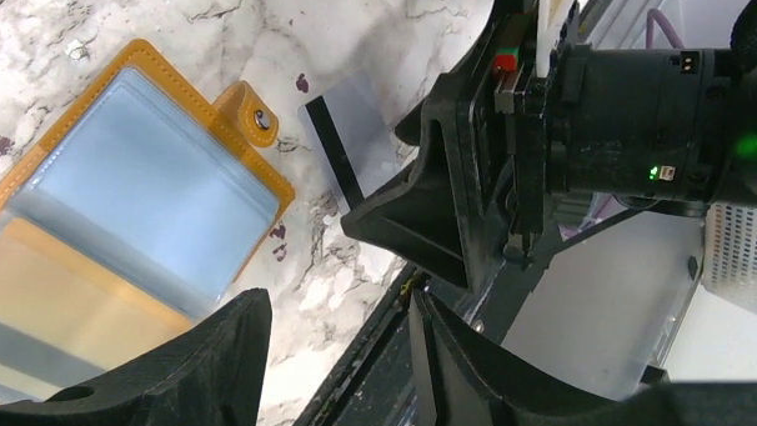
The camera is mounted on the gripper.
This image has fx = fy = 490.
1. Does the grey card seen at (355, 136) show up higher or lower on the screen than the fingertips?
In the photo, the grey card seen at (355, 136) appears higher than the fingertips.
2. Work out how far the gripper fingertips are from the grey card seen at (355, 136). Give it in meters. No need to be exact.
Measured at the fingertips, my distance to the grey card seen at (355, 136) is 0.16 m.
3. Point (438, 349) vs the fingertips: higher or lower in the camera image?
Point (438, 349) is lower in the camera image.
